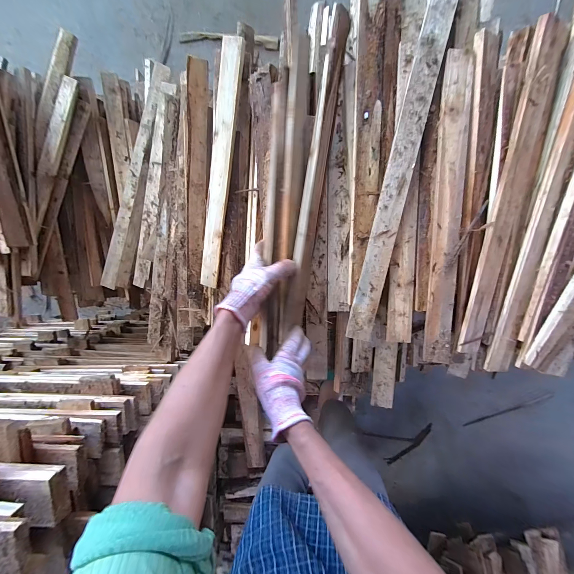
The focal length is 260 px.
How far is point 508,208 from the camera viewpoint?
40.9 centimetres

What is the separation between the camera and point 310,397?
0.991m

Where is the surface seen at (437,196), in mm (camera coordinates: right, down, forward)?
(247, -148, 430)

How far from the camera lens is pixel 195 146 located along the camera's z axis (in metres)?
0.561

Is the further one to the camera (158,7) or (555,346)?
(158,7)

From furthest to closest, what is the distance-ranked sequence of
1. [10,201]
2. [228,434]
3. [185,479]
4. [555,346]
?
[228,434], [10,201], [555,346], [185,479]

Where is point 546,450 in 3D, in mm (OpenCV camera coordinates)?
(1350, 853, 1368)

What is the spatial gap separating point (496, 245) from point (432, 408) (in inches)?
50.54

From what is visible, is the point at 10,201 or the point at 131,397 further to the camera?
the point at 10,201

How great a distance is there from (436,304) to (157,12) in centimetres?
181.3

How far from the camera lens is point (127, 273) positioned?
75.6 centimetres

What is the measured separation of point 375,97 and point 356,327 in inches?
15.04

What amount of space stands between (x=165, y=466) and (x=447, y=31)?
0.688 metres

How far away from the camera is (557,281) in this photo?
402mm

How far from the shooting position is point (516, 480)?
4.425ft

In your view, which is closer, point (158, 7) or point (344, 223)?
point (344, 223)

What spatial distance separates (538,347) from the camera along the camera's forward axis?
404 millimetres

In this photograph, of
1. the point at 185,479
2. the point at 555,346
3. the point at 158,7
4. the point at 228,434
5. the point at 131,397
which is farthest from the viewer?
the point at 158,7

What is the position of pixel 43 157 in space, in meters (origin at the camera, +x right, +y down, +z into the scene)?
(-0.610, -0.325, 0.660)

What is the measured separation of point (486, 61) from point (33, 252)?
1.045 meters

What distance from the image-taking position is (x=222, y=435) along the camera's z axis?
1046 mm

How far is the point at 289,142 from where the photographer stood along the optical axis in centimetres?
41.3

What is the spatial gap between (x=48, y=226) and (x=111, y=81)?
0.415 m
